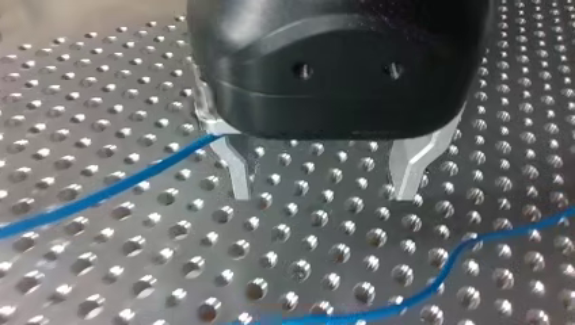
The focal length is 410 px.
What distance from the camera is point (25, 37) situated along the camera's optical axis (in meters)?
0.269

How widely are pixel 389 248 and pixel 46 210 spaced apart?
156 mm

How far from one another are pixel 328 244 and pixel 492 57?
202 millimetres

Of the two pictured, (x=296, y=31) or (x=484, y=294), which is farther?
(x=484, y=294)

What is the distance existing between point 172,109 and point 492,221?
182 mm

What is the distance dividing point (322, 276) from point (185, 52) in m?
0.177

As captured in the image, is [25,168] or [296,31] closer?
[296,31]

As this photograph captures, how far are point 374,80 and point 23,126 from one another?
211mm

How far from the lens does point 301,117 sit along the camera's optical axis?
0.087 meters

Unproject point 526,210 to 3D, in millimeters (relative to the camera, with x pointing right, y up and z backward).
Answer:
(118, -18, -208)

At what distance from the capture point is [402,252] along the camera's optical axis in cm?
18.6

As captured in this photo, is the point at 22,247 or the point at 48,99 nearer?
the point at 22,247

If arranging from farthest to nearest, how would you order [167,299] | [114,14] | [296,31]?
[114,14]
[167,299]
[296,31]

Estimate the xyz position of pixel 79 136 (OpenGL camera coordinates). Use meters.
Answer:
(-0.112, 0.021, -0.217)

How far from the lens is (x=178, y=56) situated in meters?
0.268

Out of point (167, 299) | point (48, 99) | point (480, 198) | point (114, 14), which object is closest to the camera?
point (167, 299)

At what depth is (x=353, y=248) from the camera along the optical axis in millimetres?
186

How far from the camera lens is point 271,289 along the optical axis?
170 mm

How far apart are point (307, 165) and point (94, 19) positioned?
0.193m

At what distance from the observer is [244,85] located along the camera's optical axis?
8.3cm

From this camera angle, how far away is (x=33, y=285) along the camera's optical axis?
0.538 feet

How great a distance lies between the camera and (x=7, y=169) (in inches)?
7.86

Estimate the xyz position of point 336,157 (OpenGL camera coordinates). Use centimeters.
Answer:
(2.4, 0.9, -22.0)
